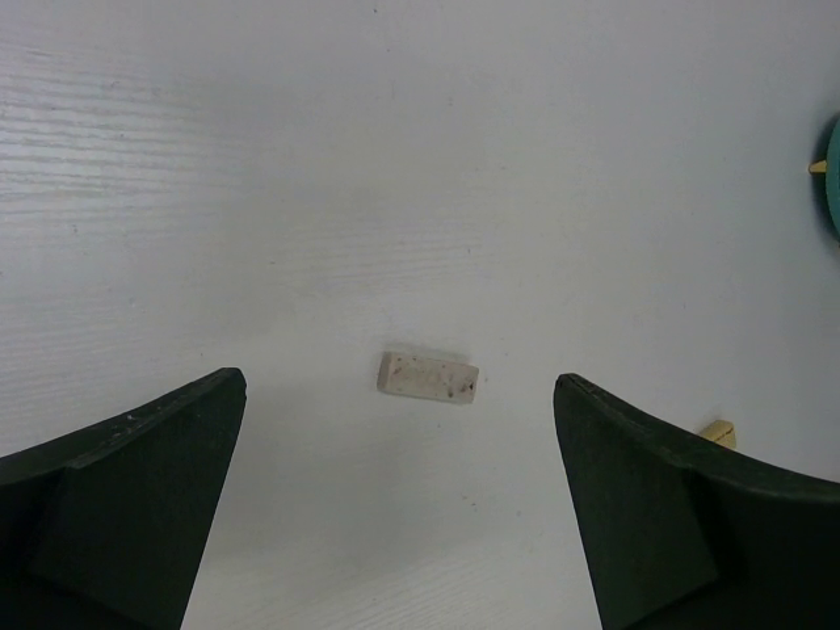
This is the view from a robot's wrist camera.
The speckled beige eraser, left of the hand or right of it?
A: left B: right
B
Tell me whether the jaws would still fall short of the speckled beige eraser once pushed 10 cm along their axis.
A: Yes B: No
B
